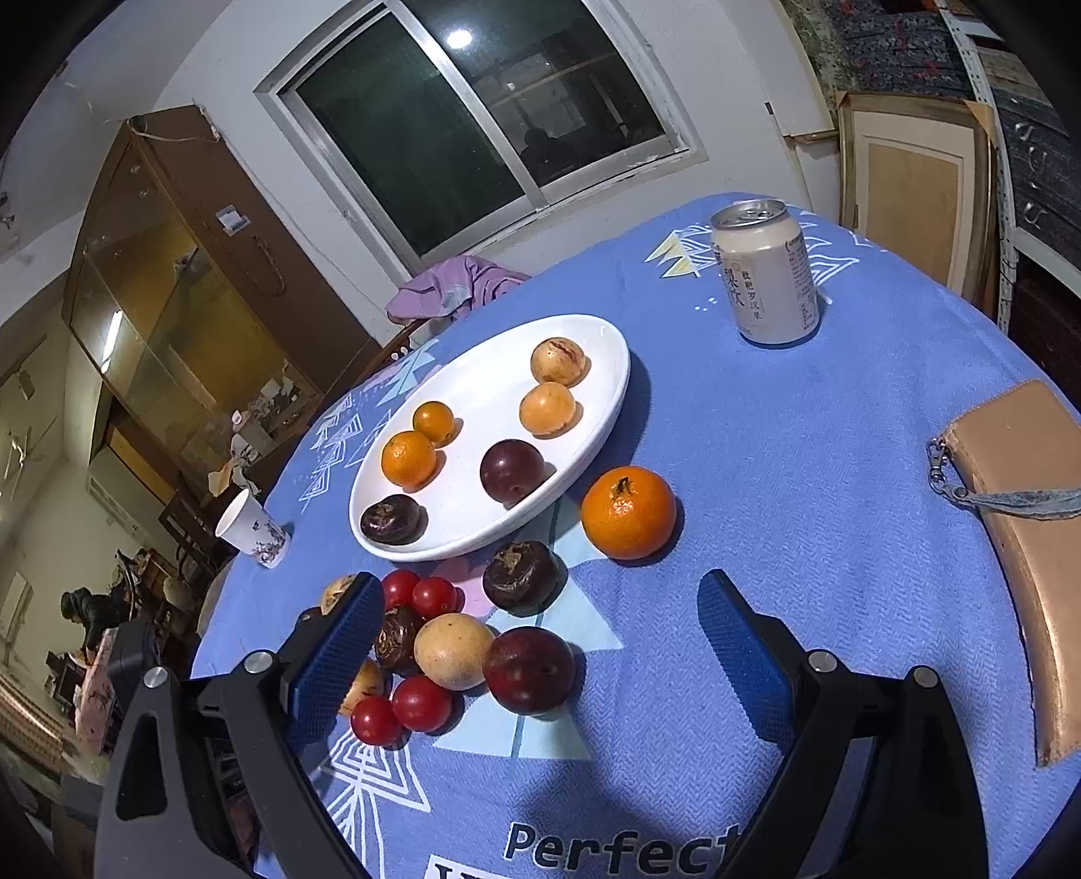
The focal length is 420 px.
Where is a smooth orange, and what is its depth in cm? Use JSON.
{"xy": [628, 511], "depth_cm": 18.0}
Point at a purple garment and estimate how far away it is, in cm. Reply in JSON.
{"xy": [459, 285], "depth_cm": 106.8}
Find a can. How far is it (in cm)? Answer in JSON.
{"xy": [760, 248], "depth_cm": 19.7}
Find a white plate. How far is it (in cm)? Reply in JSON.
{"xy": [482, 386], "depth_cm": 39.7}
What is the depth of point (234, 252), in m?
0.913
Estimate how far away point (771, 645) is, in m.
0.073
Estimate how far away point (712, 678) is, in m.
0.139
